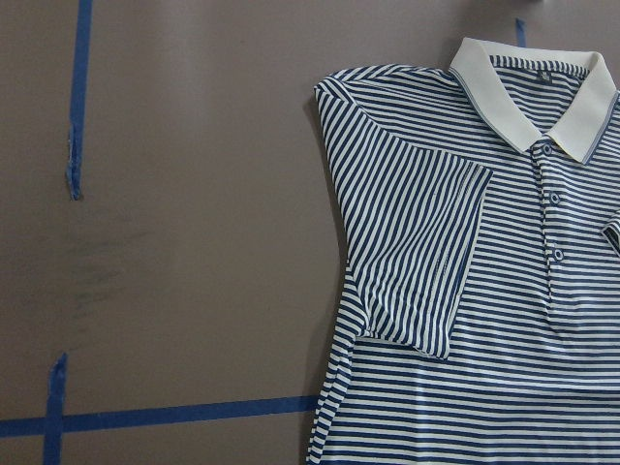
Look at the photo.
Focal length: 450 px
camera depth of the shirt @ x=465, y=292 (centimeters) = 35.6
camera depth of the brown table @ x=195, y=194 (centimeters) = 33.1
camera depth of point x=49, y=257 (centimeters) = 29.7
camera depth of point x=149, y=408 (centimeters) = 28.7
